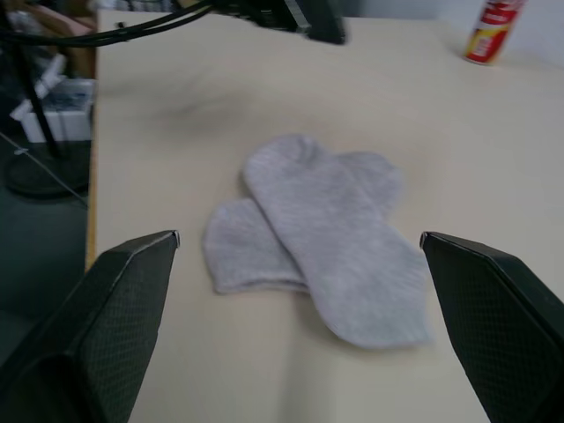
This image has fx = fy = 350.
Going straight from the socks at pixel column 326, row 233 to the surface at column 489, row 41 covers 0.544 m.
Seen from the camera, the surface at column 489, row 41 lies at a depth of 0.567 m.
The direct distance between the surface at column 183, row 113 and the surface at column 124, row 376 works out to 0.319 m.
